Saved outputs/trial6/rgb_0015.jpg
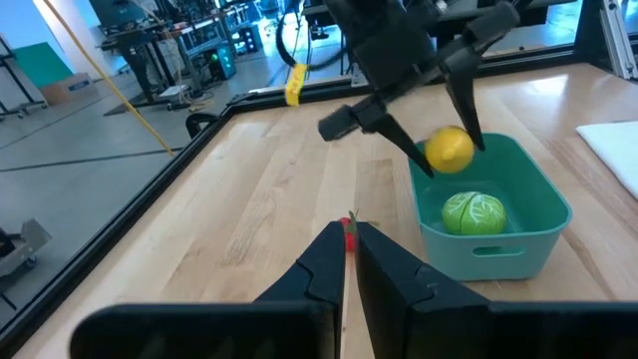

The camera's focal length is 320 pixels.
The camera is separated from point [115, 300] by 317 mm.
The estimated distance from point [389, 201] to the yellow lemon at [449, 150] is 111 mm.
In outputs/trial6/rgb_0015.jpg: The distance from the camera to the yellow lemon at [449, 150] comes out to 267 mm.
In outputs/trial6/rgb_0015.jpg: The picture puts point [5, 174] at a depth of 3070 mm.
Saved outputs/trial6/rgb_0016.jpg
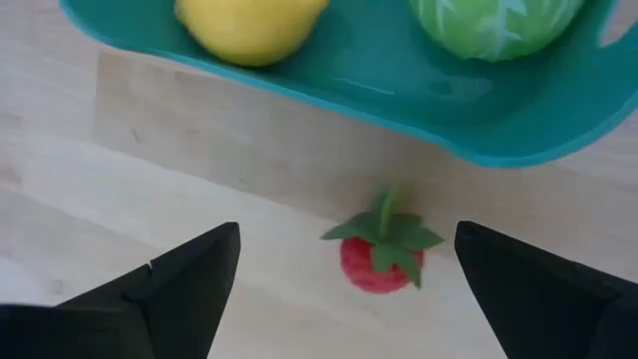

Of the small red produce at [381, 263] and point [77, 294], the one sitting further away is point [77, 294].
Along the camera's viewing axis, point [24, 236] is 200 mm out.
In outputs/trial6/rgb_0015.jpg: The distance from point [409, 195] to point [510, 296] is 149 mm.
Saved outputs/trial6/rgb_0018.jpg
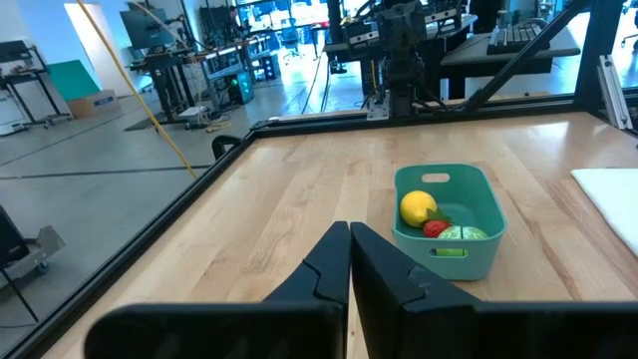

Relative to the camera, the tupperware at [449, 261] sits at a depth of 292 mm.
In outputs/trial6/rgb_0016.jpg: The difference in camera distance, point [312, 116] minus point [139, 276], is 69 mm.
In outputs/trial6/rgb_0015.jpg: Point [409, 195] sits 363 mm from the camera.
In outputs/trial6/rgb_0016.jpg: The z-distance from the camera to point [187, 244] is 87 mm.
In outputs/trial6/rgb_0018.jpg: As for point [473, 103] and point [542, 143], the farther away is point [473, 103].
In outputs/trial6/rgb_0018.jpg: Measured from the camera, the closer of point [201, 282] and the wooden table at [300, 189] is point [201, 282].
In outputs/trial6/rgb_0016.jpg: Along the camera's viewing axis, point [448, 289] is 134 mm out.
